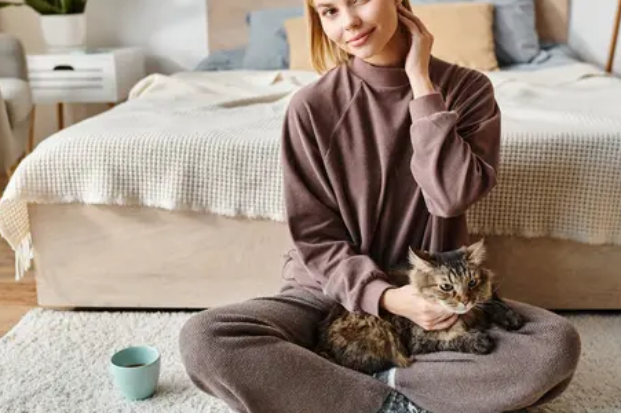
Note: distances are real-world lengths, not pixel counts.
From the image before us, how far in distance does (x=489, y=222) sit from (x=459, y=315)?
51 centimetres

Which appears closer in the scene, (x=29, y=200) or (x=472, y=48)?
(x=29, y=200)

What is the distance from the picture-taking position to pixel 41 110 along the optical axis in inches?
158

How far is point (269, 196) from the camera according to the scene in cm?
192

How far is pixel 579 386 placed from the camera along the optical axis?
64.7 inches

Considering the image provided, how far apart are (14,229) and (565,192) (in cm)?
135

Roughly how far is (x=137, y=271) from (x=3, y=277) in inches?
24.1

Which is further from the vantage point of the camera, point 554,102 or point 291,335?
point 554,102

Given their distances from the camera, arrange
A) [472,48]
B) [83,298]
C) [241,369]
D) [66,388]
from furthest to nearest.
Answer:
[472,48] → [83,298] → [66,388] → [241,369]

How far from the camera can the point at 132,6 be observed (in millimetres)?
3911

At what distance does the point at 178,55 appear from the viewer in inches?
155

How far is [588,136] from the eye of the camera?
187 cm

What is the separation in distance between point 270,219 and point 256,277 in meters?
0.16

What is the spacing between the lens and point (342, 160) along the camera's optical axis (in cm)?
155

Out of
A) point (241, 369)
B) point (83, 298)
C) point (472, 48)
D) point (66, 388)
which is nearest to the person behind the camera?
point (241, 369)

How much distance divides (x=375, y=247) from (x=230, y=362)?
37cm

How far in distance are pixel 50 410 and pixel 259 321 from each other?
0.50 meters

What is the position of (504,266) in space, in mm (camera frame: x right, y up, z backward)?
(473, -146, -1940)

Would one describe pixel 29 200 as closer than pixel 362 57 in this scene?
No

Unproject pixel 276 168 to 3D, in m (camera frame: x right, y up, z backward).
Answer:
(-0.08, 0.09, -1.90)

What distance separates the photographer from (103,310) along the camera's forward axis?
83.7 inches

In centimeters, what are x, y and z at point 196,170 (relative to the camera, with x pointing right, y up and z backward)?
(-27, 9, -194)

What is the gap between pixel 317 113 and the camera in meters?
1.55
